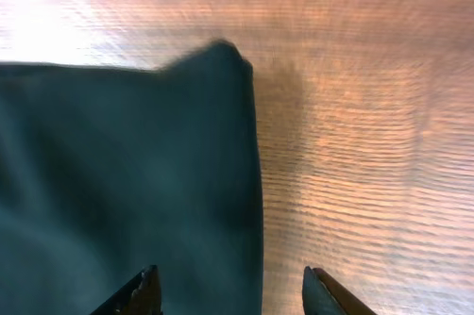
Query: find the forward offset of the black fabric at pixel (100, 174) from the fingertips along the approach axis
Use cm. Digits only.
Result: 7.1
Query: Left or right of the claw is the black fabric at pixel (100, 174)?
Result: left
